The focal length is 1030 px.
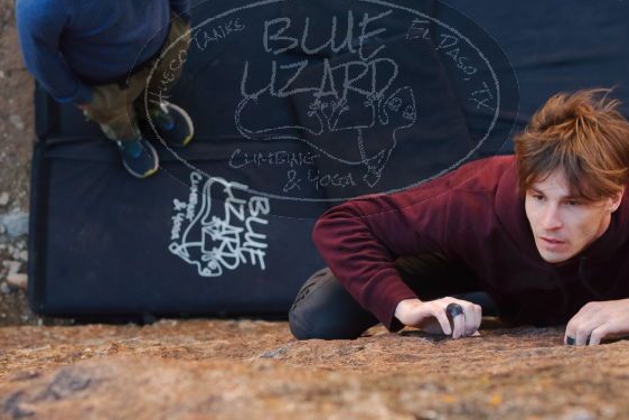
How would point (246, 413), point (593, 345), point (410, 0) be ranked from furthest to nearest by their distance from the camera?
point (410, 0)
point (593, 345)
point (246, 413)

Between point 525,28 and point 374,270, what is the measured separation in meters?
1.93

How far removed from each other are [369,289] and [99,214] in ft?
5.71

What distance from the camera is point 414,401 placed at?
1676 mm

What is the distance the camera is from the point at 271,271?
3943 mm

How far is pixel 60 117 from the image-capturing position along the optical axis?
4.13 metres

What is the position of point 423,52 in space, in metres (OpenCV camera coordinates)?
(0.37, -0.53, 3.49)

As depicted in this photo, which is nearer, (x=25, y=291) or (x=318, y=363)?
(x=318, y=363)

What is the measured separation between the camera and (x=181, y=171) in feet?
13.4

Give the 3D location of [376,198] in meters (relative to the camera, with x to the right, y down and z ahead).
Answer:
(0.16, -0.03, 2.71)

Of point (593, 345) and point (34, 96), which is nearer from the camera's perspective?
point (593, 345)

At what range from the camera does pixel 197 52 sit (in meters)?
4.04

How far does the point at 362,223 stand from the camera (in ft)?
8.81

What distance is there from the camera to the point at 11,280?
421cm

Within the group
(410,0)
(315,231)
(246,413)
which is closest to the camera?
(246,413)

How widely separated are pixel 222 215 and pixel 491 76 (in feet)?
4.12

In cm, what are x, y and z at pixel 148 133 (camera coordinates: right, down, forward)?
(-64, -30, 402)

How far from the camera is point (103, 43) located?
10.9 feet

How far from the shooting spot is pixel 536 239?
7.97 ft

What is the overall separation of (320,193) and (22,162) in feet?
5.03

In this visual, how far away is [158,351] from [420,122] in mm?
1301

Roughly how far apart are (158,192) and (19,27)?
1.01 meters
